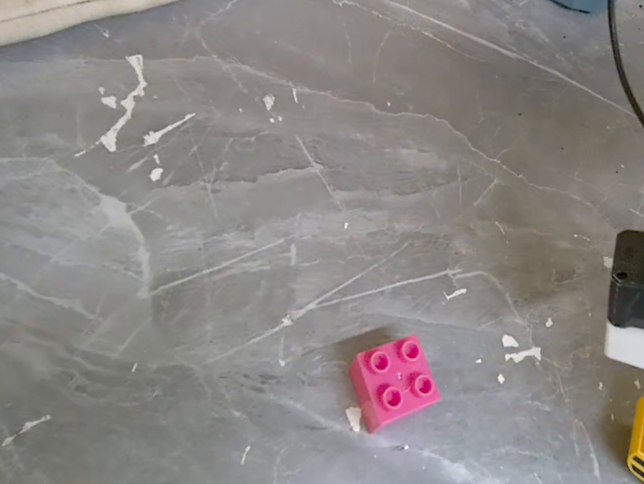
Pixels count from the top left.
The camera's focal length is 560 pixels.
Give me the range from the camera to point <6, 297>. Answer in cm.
Roughly 26.2 cm from the viewpoint.
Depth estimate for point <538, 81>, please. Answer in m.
It's 0.397 m away.
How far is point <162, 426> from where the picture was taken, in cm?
Somewhere near 24.8 cm.
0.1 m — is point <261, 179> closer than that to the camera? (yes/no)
no
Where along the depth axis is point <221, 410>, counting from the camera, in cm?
25.5 cm from the camera.
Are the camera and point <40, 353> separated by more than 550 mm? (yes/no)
no
